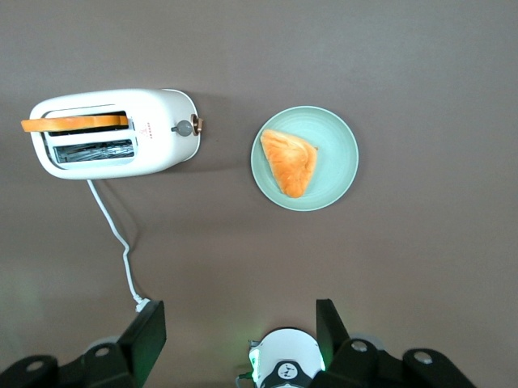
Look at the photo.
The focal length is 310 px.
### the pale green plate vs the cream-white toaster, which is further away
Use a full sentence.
Ranking the pale green plate and the cream-white toaster by depth, the farther comes out as the pale green plate.

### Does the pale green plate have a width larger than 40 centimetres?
Nope.

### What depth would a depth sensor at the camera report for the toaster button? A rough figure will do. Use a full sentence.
The range from the camera to the toaster button is 47 centimetres.

